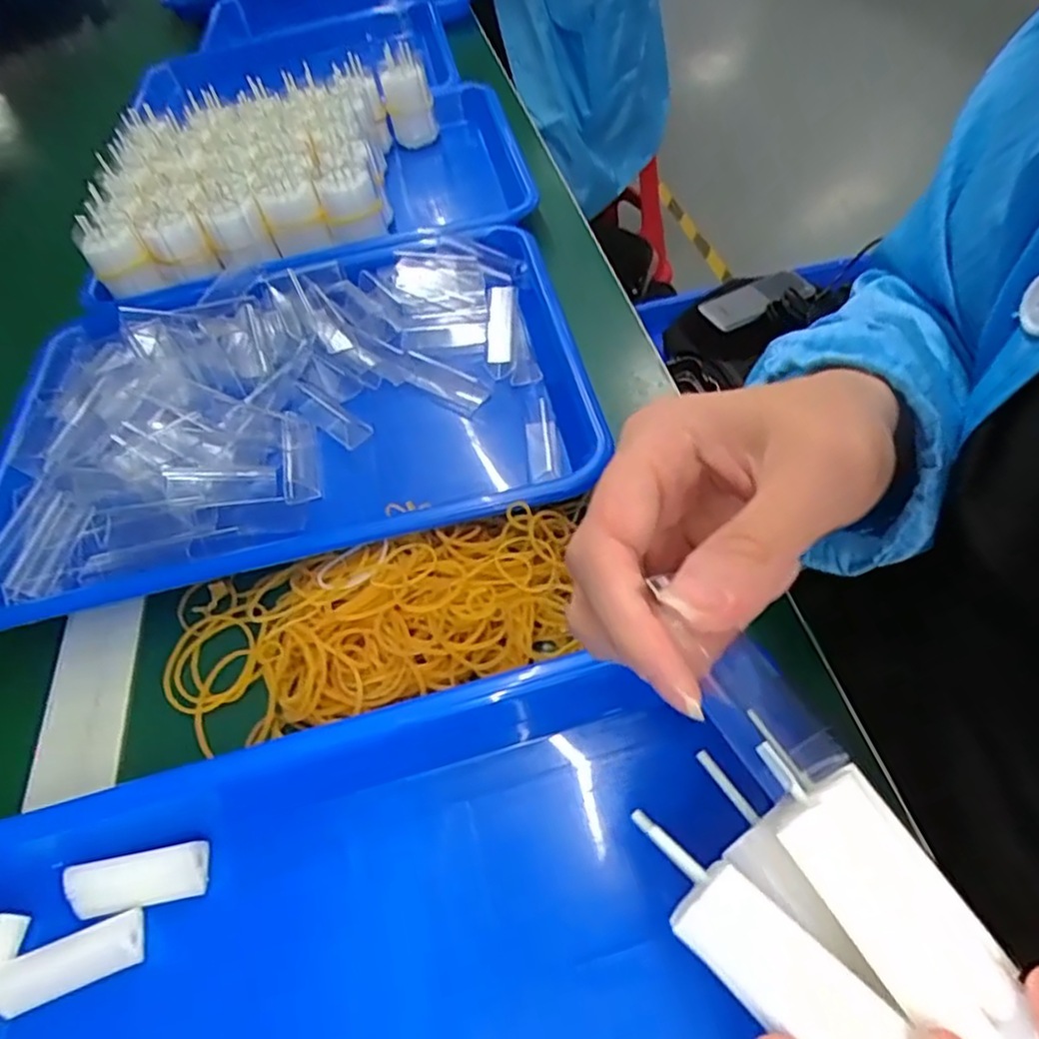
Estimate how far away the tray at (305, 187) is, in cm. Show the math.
Endpoints: (75, 225), (510, 134)
Actual size ≈ 35.5 cm
Size in the image = √((510 − 75)² + (225 − 134)²) = 444 px
Focal length ≈ 700 px
Distance from the camera = focal length × actual size / size in the image = 700 × 35.5 / 444 = 56.0 cm
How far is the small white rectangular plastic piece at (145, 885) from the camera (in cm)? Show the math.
Endpoints: (64, 896), (209, 864)
Actual size ≈ 5.4 cm
Size in the image = √((209 − 64)² + (896 − 864)²) = 148 px
Distance from the camera = focal length × actual size / size in the image = 700 × 5.4 / 148 = 25.5 cm
